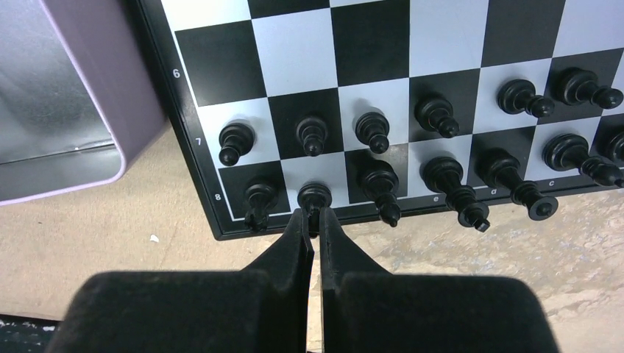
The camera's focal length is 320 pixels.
[request] Along the viewing direction, how far away is the board at 295,44?
A. 2 inches B. 5 inches C. 3 inches
[reply] B. 5 inches
[request] How far does the camera sit from the spot at 126,189?
A. 14 inches B. 7 inches
[reply] B. 7 inches
[request] Please estimate how far the spot at 548,44 lies from the spot at 486,46.
A. 2 inches B. 1 inch C. 11 inches D. 5 inches
[reply] B. 1 inch
[request] what depth is the spot at 548,44 at
A. 5 inches B. 3 inches
[reply] A. 5 inches
